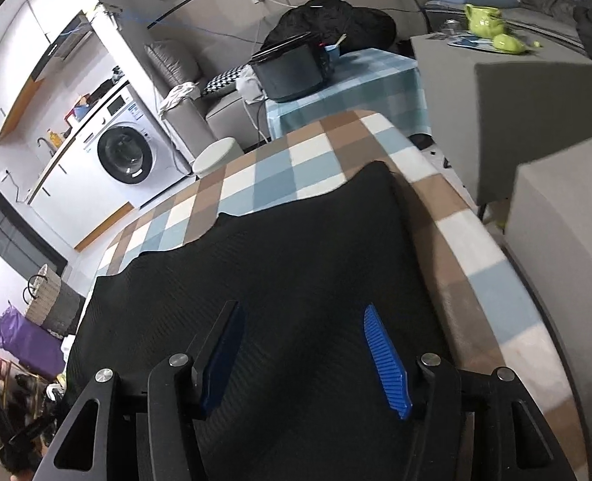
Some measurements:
Can you measure the grey cabinet seen at (509, 115) to the black appliance seen at (292, 72)? (in centimetres) Answer: Close to 74 cm.
Can you measure the surface at (412, 393) to the checked cloth seen at (274, 159)? (in centimetres) Answer: Close to 43 cm.
Can you measure the washing machine seen at (126, 155) to the surface at (235, 82)? (in centimetres) Answer: Close to 118 cm.
Can you measure the surface at (392, 218) to the surface at (168, 281)? (in centimetres) Answer: Close to 28 cm.
Can you measure the surface at (133, 239) to the surface at (108, 214)? (in centimetres) Answer: Close to 243 cm.
Depth reading at the surface at (235, 82)? (in centimetres) Answer: That's 153 cm.
How far from the camera would you say the surface at (392, 218) is? (in centimetres) Answer: I'd say 23 cm.
